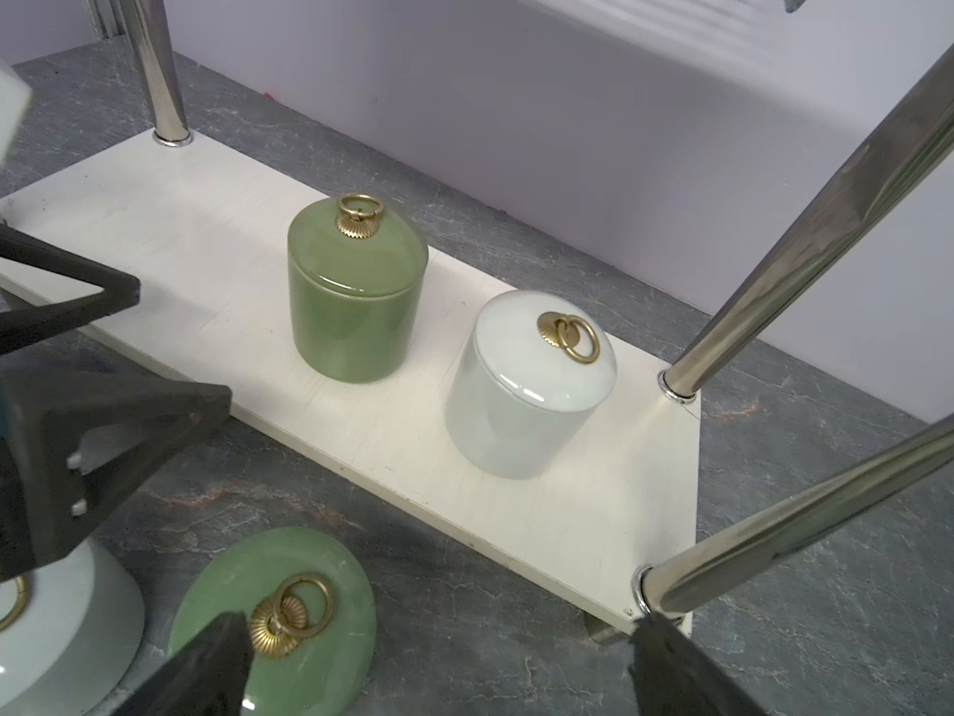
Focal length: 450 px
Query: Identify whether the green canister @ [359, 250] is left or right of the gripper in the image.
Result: Left
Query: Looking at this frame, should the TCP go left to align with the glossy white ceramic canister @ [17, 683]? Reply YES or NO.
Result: YES
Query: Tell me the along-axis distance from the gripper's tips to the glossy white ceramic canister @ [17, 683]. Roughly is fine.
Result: 0.03 m
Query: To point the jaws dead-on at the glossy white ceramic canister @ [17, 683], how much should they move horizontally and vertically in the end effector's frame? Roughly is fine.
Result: 0.15 m to the left; 0.07 m down
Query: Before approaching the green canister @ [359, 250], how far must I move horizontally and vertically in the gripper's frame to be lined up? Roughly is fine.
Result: 0.04 m to the left; 0.04 m up
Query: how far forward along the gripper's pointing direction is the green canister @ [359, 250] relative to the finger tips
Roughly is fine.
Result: 0.17 m
